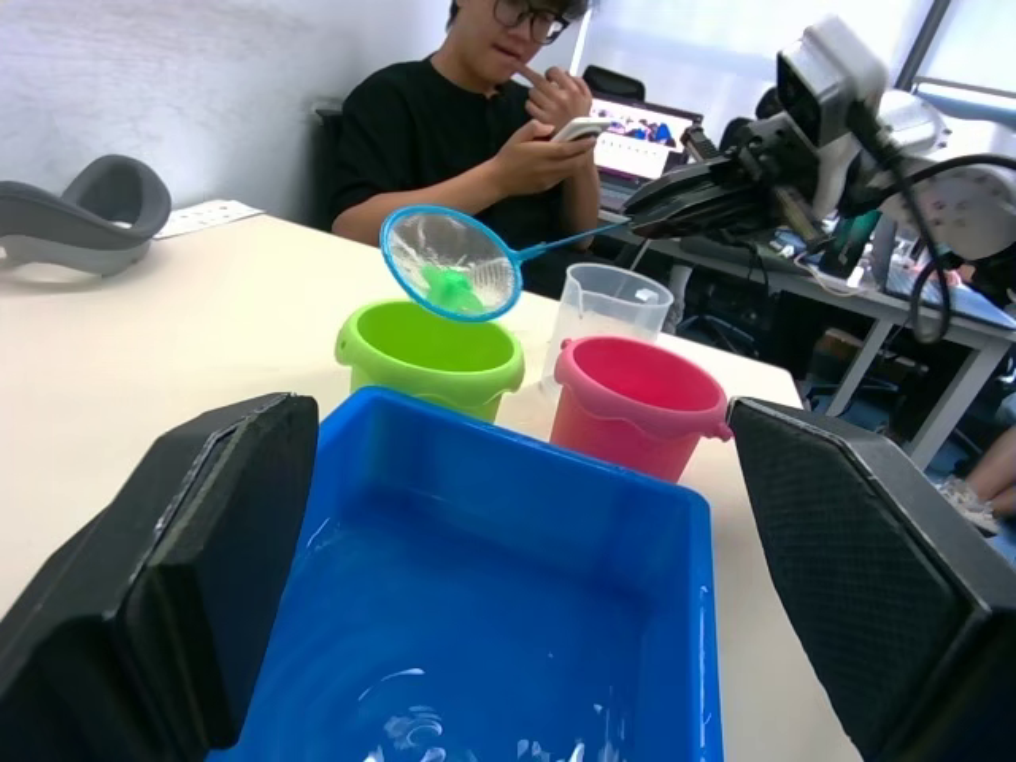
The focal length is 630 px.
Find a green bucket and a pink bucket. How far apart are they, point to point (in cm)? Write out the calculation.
Green bucket: at (470, 350), depth ~ 46.0 cm
Pink bucket: at (637, 408), depth ~ 37.6 cm
Gap in the image plane ~ 11.1 cm
Depth gap = 46.0 - 37.6 = 8.4 cm
Distance = sqrt(gap in the image plane**2 + depth gap**2) = sqrt(11.1**2 + 8.4**2) = 13.9 cm
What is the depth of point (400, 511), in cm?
35.7
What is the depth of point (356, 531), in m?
0.34
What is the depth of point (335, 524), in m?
0.34
